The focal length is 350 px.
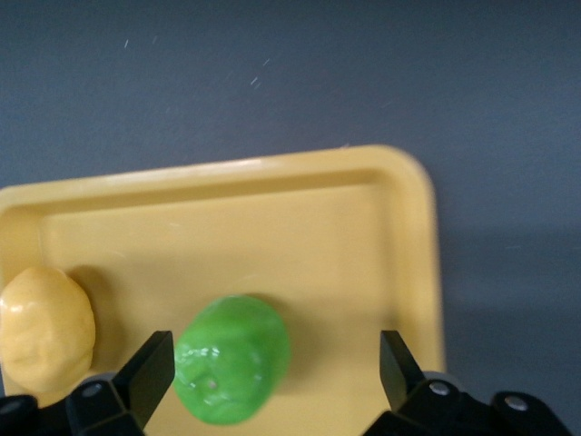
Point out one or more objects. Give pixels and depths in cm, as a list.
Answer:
- tray [345, 228]: 25.3 cm
- apple [231, 359]: 20.1 cm
- potato [45, 331]: 23.6 cm

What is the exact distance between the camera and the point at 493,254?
24.4 cm

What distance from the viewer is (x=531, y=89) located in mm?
230

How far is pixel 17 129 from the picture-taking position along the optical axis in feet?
0.937

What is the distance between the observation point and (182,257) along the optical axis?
0.899 ft

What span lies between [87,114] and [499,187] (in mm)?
313

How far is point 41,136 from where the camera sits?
283 mm

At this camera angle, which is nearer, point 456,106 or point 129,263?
point 456,106

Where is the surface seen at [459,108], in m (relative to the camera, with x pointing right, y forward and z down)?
(0.114, 0.238, -0.075)

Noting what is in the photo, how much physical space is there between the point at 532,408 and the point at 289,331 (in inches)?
7.54

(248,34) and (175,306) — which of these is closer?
(248,34)

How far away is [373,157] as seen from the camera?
21.9cm

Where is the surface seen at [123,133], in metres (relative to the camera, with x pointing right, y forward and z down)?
(-0.132, 0.273, -0.067)

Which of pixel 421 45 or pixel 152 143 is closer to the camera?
pixel 421 45

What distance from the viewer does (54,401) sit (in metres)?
0.285

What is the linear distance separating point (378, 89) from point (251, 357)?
7.64 inches

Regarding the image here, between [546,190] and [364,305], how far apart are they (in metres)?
0.147

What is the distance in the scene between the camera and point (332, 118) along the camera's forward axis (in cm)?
25.0
